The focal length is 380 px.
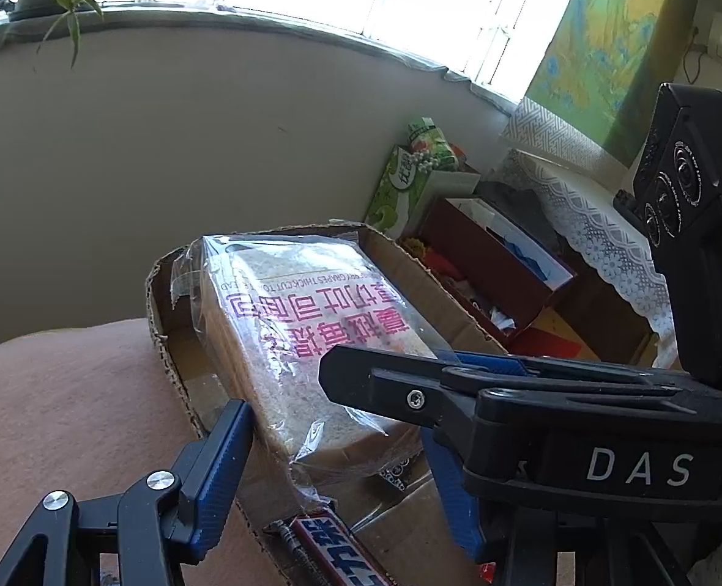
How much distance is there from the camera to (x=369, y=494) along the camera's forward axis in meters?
0.185

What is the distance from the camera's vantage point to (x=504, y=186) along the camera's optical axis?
3.266 feet

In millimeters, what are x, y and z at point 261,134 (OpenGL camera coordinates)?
(-163, 269, -578)

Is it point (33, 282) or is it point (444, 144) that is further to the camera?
point (444, 144)

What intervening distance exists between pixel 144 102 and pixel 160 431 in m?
0.469

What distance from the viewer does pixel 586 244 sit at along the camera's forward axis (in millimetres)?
899

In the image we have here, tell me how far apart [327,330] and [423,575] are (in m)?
0.142

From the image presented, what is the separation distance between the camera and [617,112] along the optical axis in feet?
3.871

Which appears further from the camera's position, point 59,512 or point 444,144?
point 444,144

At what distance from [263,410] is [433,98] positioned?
79.5cm

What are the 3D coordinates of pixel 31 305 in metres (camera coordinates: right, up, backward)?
(-0.578, -0.015, -0.475)

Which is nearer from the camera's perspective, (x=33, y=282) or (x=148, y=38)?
(x=148, y=38)

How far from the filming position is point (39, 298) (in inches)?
18.86

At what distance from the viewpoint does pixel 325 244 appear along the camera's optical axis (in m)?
0.172

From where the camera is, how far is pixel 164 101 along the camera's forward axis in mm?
438

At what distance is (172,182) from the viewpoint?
1.746 feet

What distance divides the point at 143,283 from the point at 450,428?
686 mm

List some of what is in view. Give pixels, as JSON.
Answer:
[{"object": "pinkish cloth", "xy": [10, 429]}]
